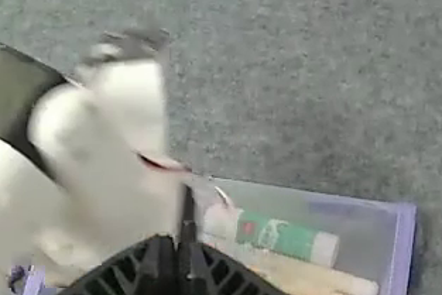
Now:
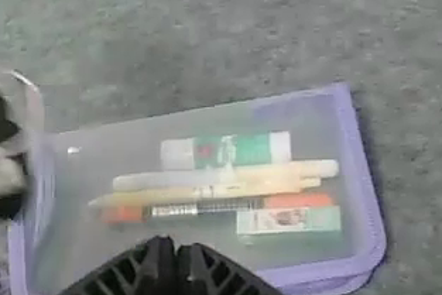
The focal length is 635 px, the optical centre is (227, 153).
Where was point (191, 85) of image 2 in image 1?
[345, 152]
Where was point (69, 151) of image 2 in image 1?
hidden
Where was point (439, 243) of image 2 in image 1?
out of view
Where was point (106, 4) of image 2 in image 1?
[270, 46]
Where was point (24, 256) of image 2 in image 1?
out of view
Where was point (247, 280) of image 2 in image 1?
on the gripper
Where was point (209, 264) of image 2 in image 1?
on the gripper
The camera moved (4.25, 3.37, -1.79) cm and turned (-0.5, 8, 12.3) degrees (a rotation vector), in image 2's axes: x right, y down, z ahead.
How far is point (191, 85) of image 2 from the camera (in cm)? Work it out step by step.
Match in image 1: (345, 152)
Lens distortion: small
Corrected for the turn = (345, 152) rotated by (0.5, -8, -12.3) degrees = (252, 131)
Disparity in x = 252 − 191 = 61 px
Pixels from centre = 252 − 227 = 25 px
Depth = (focal length × move right − pixels from centre × move ahead) ÷ disparity = (635 × 4.25 − 25 × (-1.79)) ÷ 61 = (2698.75 − (-44.75)) ÷ 61 = 2743.5 ÷ 61 = 45.0 cm
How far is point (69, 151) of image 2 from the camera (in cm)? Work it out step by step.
Match in image 1: hidden, so can't triangulate
Depth ≈ 43.4 cm
